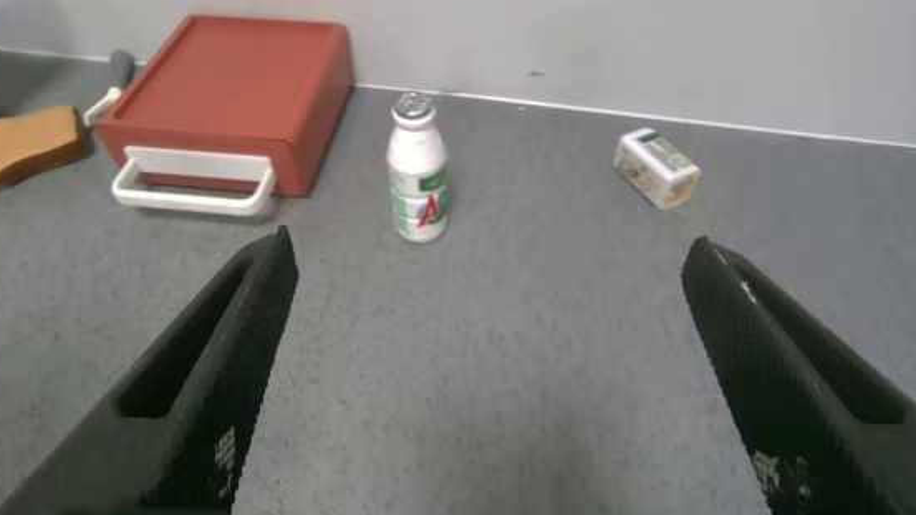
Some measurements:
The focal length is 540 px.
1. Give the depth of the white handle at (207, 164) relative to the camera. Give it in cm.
52.4
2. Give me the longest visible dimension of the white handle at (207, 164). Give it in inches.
6.2
